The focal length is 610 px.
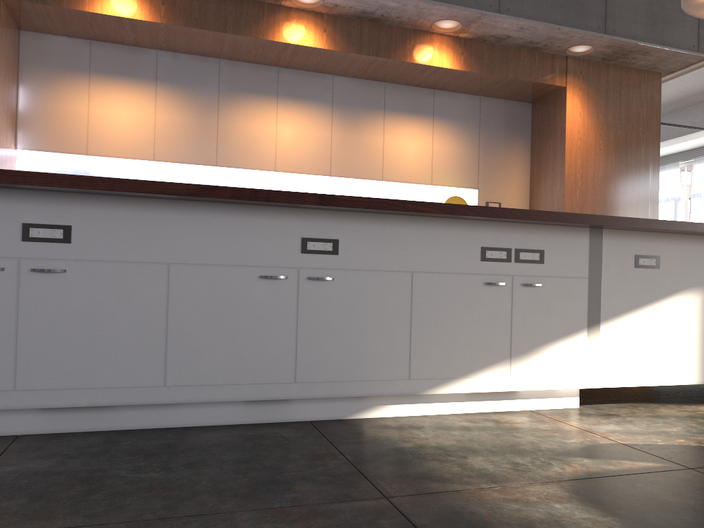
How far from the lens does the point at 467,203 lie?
553 cm

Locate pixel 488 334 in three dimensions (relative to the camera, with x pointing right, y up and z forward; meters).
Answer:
(0.52, -0.27, 2.86)

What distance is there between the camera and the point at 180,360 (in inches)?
94.7

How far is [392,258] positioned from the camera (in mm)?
2699

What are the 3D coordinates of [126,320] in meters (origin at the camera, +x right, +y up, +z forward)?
(-0.97, -0.16, 2.34)

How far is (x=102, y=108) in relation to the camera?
15.6ft

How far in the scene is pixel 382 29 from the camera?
4.94 meters

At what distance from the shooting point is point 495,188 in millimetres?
5890

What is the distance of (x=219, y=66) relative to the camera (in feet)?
16.5

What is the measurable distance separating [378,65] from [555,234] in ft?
9.13

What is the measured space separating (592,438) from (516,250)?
924 millimetres

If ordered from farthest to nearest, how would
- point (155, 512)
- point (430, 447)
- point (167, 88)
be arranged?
point (167, 88), point (430, 447), point (155, 512)

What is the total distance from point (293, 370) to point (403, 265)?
2.19ft

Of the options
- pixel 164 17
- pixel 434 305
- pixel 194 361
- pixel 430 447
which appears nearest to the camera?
pixel 430 447

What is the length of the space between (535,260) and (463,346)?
0.55 m

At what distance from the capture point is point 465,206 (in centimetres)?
268

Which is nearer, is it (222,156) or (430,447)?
(430,447)

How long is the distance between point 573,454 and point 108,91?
434cm

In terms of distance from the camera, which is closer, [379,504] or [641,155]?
[379,504]

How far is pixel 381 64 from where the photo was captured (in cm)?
509

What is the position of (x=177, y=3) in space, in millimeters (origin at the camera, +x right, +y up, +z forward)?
(-1454, 1984, 4416)

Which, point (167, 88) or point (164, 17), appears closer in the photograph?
point (164, 17)

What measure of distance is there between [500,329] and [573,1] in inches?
134
